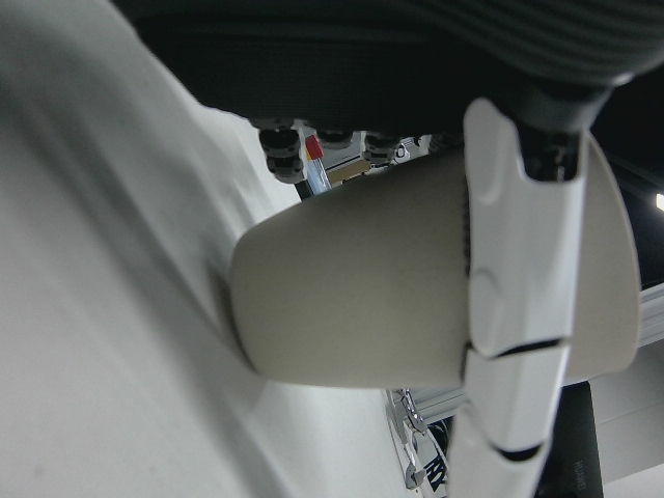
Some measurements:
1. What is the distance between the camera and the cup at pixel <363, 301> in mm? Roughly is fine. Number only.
111
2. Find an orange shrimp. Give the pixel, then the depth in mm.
Not in this picture.
